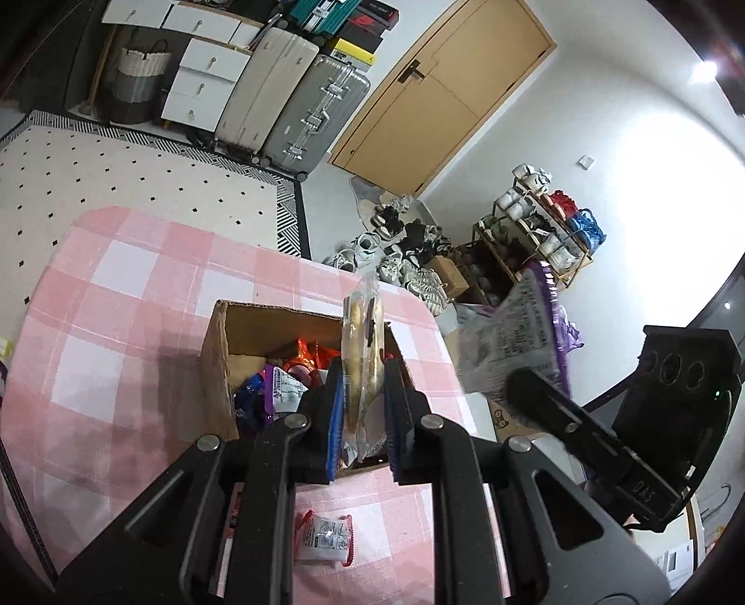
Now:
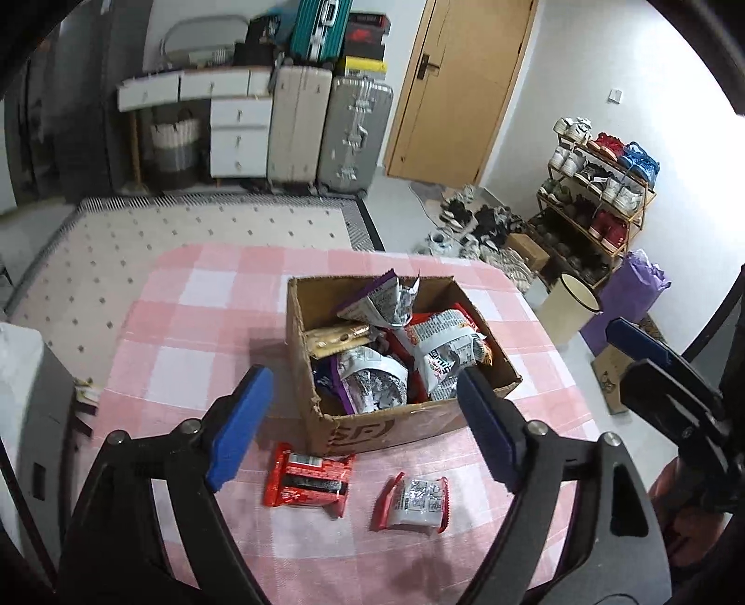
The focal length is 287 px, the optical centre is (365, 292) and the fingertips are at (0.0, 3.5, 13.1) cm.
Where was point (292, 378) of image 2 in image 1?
[205, 401]
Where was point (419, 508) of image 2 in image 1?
[327, 546]
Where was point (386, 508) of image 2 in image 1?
[296, 542]
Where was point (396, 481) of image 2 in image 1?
[305, 519]
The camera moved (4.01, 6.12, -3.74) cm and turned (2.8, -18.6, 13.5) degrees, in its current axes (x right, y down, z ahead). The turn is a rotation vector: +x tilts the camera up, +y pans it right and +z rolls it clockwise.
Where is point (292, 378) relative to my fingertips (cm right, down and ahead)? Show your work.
Same point in image 1: (205, 401)
Lens distortion: too large to triangulate
Estimated depth ≈ 35.2 cm
Right of the camera ≈ -9.6 cm
Down from the camera ≈ 11.2 cm
From the fingertips = (right, down, depth) − fingertips = (-9.6, 11.2, 35.2) − (0.0, 3.5, 13.1) = (-9.6, 7.7, 22.1) cm
Between the fingers? no
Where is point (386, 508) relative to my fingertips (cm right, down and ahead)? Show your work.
Same point in image 1: (296, 542)
Lens distortion: too large to triangulate
Estimated depth ≈ 25.0 cm
Right of the camera ≈ 2.3 cm
Down from the camera ≈ 24.0 cm
From the fingertips = (right, down, depth) − fingertips = (2.3, 24.0, 25.0) − (0.0, 3.5, 13.1) = (2.3, 20.5, 11.9) cm
Between the fingers? no
